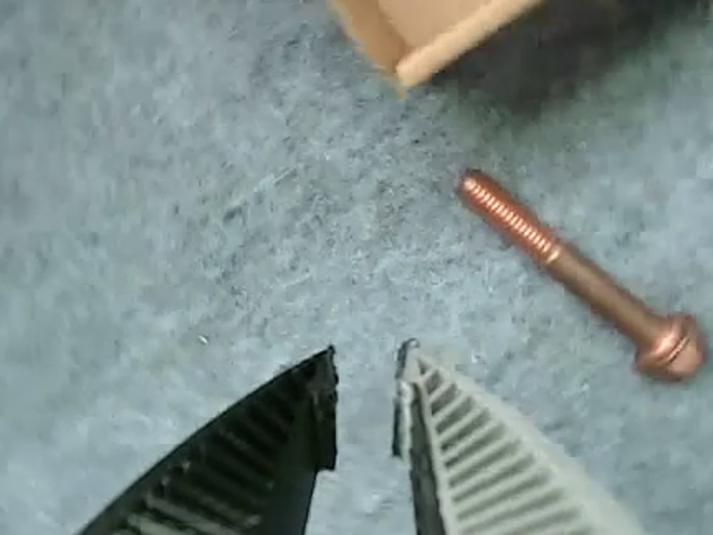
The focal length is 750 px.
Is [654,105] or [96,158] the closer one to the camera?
[654,105]

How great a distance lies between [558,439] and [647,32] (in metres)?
0.111

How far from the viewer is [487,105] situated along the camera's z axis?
7.28 inches

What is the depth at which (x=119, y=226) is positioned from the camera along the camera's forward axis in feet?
0.696

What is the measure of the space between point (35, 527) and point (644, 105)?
0.750 feet

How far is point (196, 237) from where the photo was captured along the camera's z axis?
0.687ft

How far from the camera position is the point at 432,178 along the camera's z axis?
0.193m

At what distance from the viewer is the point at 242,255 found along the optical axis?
8.21 inches

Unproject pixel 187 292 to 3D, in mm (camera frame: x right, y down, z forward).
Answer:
(-48, 7, 215)

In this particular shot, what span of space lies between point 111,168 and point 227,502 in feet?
0.444

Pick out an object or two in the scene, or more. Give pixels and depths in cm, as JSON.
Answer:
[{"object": "long copper bolt", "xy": [578, 277], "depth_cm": 19.0}]

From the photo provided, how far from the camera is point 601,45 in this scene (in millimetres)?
176

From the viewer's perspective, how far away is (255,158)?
0.653ft

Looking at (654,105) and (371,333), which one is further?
(371,333)

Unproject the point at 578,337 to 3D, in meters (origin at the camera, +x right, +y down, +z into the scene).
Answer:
(0.060, 0.019, 0.200)

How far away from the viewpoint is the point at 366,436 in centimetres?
22.0

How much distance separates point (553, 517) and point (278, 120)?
134 millimetres

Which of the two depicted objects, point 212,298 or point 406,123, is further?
point 212,298
